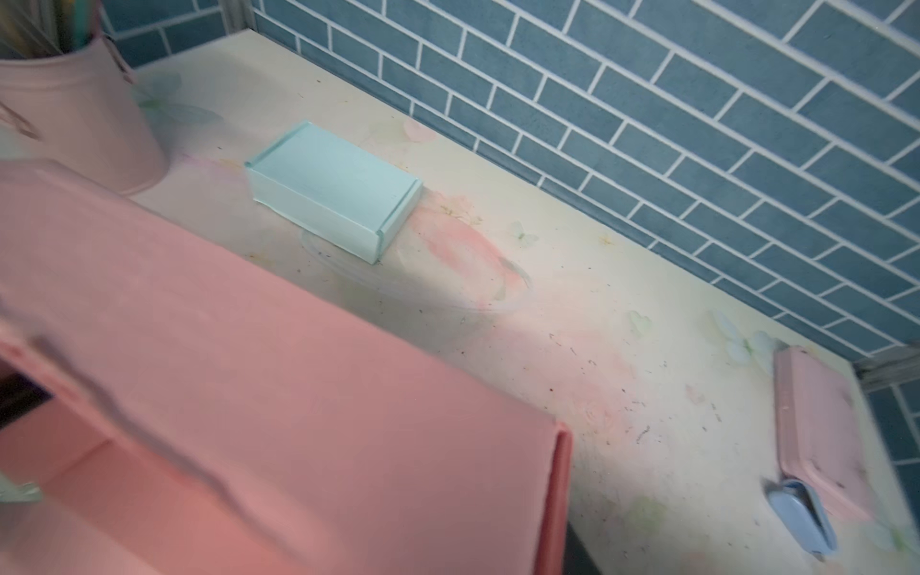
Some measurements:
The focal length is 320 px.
Compute the displacement from the fingertips to the light blue carton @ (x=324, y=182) in the end-effector frame. Answer: Move the gripper 5.9in to the left, 1.4in up and 12.0in forward.
